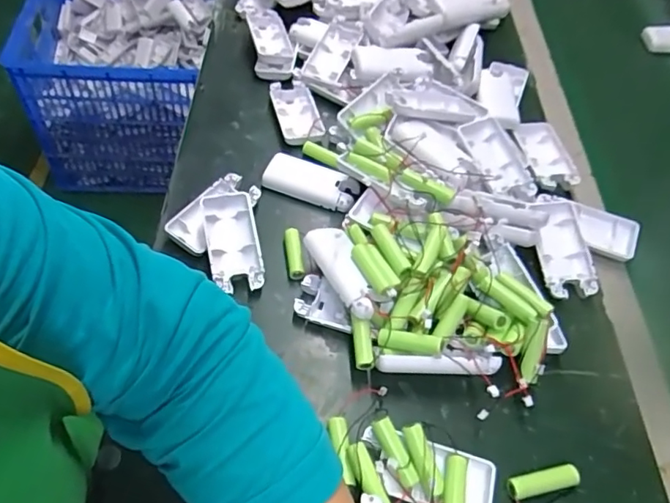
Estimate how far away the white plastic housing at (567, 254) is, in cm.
49.4
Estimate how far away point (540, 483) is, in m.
0.376
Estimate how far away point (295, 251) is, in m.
0.477
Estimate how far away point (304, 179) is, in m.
0.530
